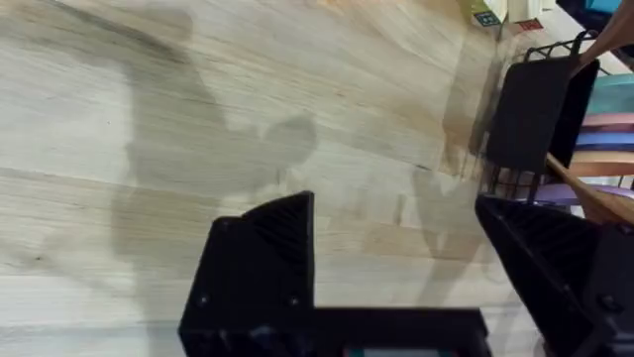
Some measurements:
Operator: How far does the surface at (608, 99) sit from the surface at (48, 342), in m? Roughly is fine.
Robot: around 0.75 metres
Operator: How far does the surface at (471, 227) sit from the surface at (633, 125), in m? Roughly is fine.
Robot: around 0.26 metres
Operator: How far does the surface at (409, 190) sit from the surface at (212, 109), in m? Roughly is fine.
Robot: around 0.30 metres
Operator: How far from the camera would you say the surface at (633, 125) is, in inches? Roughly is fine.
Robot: around 19 inches
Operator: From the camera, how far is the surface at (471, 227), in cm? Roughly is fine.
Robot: around 61 centimetres
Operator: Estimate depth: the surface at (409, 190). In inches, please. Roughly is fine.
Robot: around 21 inches
